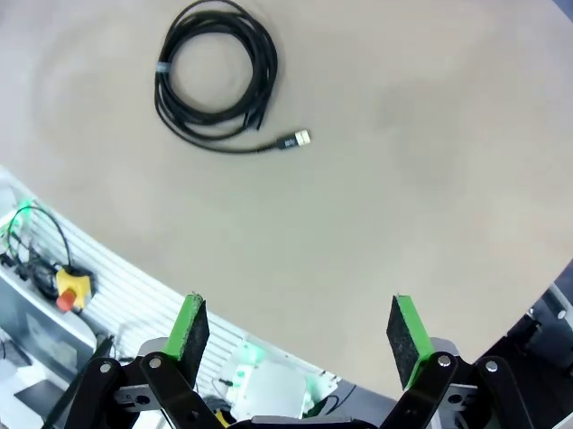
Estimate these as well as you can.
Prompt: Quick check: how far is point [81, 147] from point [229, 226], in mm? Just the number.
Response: 234

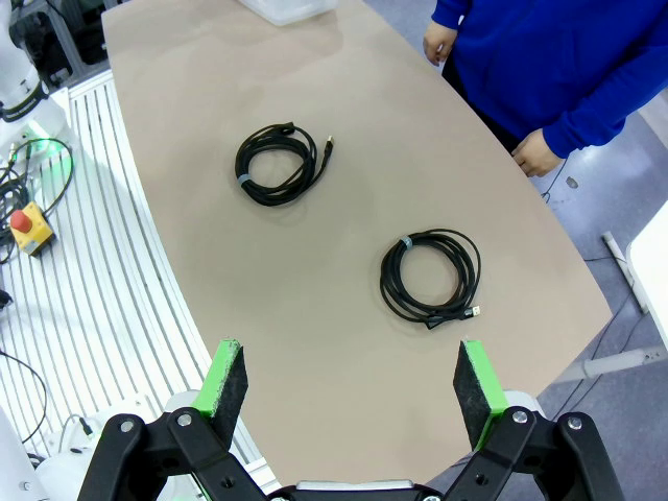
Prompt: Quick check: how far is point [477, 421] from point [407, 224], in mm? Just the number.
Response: 460

